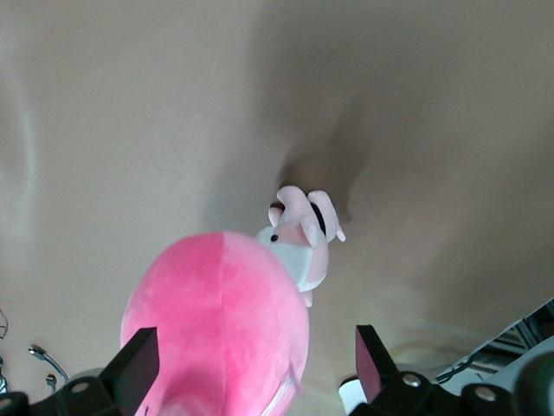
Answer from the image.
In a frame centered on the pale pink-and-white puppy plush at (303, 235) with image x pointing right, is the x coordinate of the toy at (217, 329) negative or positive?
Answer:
negative
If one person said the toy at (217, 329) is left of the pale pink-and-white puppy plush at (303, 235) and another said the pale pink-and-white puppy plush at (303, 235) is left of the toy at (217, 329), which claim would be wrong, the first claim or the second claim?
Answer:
the second claim
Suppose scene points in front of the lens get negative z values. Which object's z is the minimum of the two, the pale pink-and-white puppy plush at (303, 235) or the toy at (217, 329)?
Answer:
the pale pink-and-white puppy plush
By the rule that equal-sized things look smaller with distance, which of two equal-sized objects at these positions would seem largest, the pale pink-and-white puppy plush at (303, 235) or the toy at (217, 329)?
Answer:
the toy
